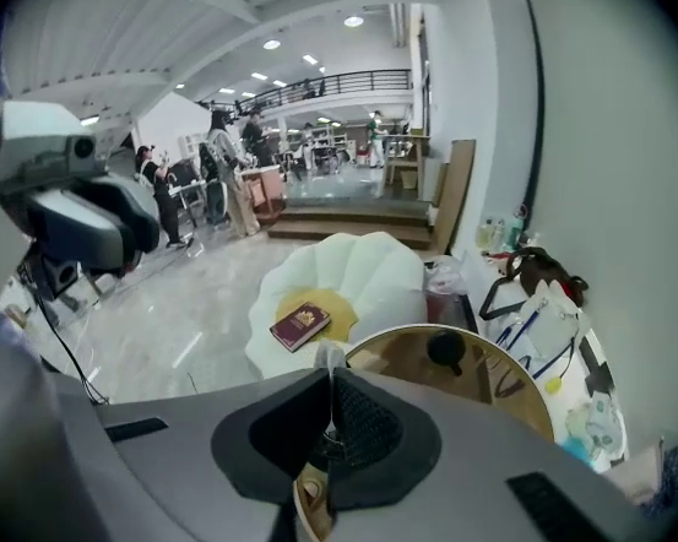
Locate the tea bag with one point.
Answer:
(329, 359)

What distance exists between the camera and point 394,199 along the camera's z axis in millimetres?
2253

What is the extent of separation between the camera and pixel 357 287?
36.10 inches

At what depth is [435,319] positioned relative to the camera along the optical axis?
1043 millimetres

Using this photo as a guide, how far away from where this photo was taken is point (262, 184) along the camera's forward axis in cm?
209.9

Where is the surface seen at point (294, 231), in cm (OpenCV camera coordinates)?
(-49.4, -45.2, 204.3)

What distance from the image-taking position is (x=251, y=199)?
2067mm

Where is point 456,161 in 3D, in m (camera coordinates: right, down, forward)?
(0.973, -0.915, 1.285)

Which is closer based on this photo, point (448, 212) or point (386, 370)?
point (386, 370)

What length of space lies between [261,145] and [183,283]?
3.186m

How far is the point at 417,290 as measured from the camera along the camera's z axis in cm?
65.1

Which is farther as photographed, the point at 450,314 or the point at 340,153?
the point at 340,153

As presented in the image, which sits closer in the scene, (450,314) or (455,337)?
(455,337)

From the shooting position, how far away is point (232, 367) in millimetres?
850

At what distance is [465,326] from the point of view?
99.8 cm

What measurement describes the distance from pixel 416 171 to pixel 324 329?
101.52 inches

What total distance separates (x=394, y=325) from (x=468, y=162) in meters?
1.244

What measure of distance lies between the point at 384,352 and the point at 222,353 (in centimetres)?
94.0
